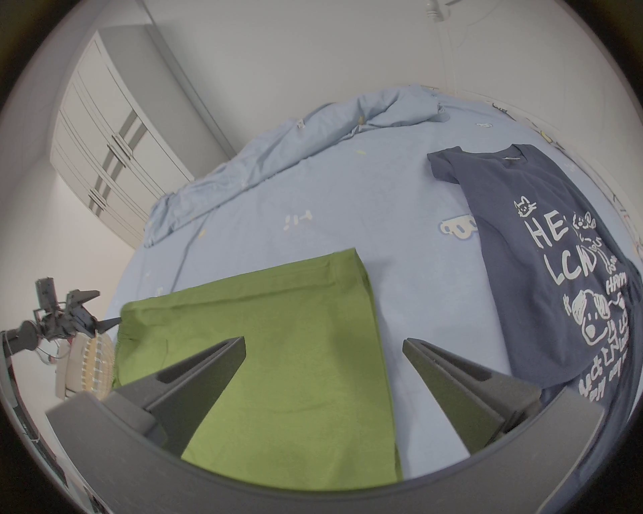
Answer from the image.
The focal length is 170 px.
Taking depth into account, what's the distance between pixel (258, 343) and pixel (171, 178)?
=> About 136.4 cm.
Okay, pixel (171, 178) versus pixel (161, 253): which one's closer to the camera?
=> Pixel (161, 253).
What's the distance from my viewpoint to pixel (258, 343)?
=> About 15.3 cm.
